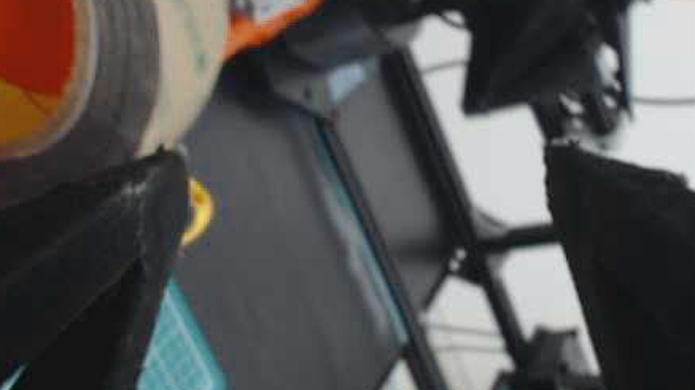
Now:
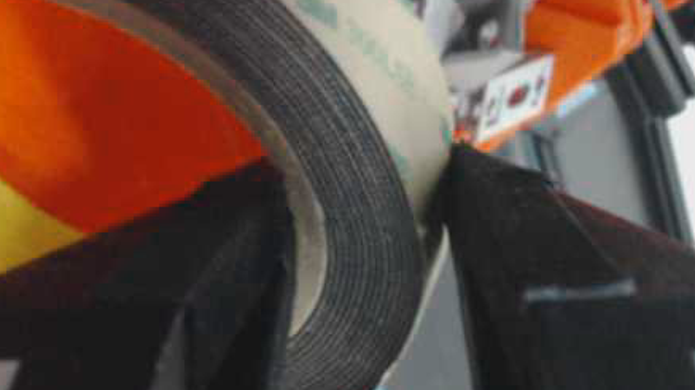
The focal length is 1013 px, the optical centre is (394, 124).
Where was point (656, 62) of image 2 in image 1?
out of view
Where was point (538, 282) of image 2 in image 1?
on the gripper
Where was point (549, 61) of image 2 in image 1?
out of view
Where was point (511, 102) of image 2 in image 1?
out of view
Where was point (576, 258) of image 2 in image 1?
on the gripper
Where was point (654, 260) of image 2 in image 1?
on the gripper
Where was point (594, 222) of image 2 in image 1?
on the gripper
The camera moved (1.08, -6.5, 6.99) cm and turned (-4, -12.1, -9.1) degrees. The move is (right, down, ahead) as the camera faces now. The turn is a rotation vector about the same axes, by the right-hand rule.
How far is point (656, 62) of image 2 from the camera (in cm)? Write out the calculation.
Same point in image 1: out of view, so can't triangulate
Estimated depth ≈ 31.4 cm
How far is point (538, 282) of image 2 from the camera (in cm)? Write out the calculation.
Same point in image 1: it moves with the camera, so can't triangulate
Estimated depth ≈ 10.1 cm
